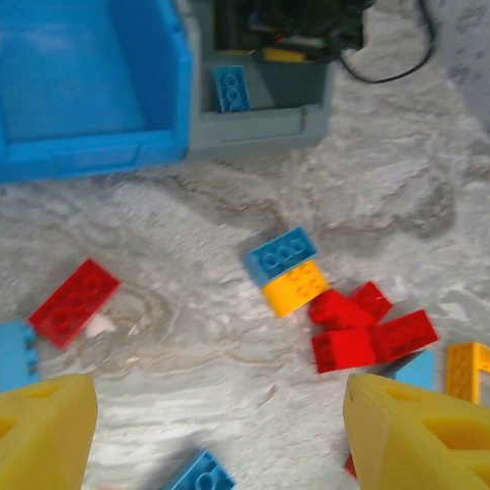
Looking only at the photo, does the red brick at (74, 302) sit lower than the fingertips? No.
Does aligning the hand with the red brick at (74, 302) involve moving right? no
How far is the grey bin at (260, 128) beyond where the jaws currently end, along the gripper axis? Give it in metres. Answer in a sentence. Only counting the approach direction, the grey bin at (260, 128) is forward of the fingertip plane by 0.313 m.
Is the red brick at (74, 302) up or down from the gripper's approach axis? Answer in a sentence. In the tool frame, pointing straight at the red brick at (74, 302) requires the gripper to move down.
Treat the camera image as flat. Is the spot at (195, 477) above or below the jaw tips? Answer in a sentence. In the camera image, the spot at (195, 477) is below the jaw tips.
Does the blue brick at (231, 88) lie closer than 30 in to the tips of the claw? yes
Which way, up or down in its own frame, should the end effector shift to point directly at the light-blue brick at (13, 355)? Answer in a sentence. For pointing at the light-blue brick at (13, 355), the required vertical shift in the gripper's frame is down.
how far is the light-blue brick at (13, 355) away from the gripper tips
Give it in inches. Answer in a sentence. The gap from the gripper tips to the light-blue brick at (13, 355) is around 8.4 in.
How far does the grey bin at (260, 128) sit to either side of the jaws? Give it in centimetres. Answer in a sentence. To be in line with the grey bin at (260, 128), the fingertips should slide 3.8 cm right.
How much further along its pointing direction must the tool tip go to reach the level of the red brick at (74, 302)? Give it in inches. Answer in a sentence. Only counting the approach direction, the red brick at (74, 302) is forward of the fingertip plane by 7.0 in.
